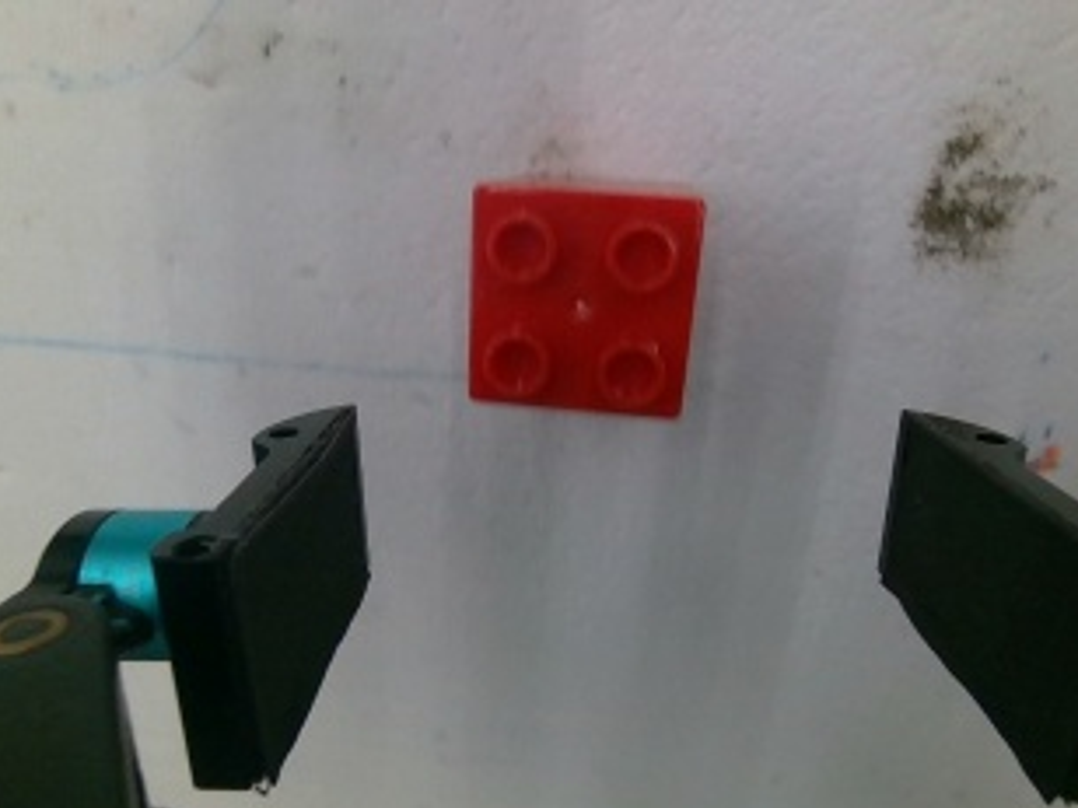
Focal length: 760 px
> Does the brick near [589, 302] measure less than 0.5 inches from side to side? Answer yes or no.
no
